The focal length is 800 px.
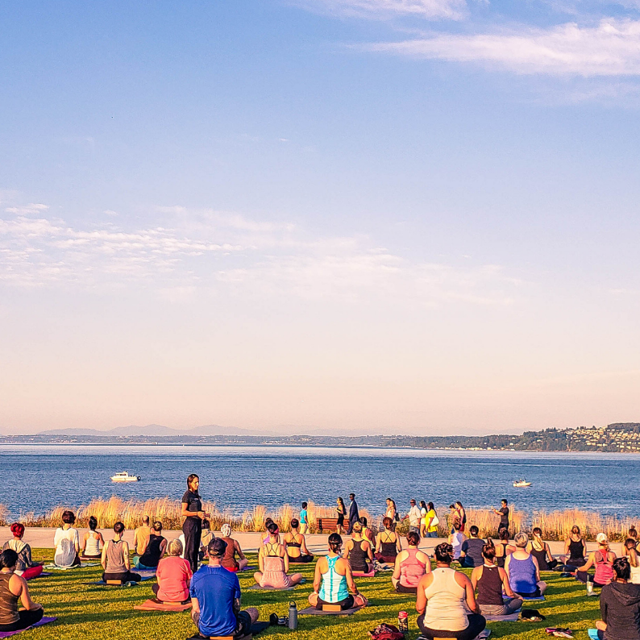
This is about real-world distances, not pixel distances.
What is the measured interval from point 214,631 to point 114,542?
590 cm

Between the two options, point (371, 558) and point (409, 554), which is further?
point (371, 558)

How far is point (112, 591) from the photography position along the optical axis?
1522cm

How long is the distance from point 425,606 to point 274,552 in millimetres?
5628

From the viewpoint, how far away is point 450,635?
10.6 m

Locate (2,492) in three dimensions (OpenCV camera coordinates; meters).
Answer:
(-30.51, 16.72, 75.18)

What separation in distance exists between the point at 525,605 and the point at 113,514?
21.5m

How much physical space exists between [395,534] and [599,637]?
9.82m

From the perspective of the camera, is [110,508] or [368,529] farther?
[110,508]

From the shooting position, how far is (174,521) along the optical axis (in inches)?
1260

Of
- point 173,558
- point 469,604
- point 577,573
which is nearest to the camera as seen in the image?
point 469,604

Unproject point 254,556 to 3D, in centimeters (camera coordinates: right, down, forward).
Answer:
(-179, 643, 2157)

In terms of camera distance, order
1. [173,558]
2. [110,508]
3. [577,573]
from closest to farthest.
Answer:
[173,558], [577,573], [110,508]

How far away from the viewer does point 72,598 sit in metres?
14.4

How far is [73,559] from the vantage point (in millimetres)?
18606

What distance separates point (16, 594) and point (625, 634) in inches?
330

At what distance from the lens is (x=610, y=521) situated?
3546 cm

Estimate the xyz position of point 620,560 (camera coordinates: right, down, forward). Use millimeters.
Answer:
(4217, 3417, 11548)

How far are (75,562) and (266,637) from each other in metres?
9.14

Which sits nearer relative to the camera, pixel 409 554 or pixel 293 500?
pixel 409 554

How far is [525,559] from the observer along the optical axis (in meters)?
14.9

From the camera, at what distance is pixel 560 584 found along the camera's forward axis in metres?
17.4

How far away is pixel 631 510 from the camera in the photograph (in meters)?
64.9
